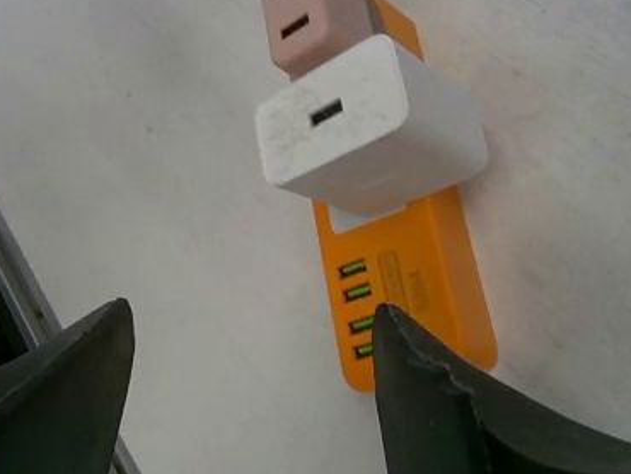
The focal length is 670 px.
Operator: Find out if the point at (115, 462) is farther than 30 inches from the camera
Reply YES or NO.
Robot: NO.
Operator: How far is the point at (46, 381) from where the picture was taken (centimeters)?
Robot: 9.5 centimeters.
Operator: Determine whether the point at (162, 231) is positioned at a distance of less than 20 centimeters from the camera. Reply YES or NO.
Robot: NO.
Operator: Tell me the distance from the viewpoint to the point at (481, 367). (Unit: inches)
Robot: 9.4 inches.
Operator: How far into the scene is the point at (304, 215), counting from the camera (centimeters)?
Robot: 31.2 centimeters.
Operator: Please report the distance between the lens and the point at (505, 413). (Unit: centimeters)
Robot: 8.7 centimeters.
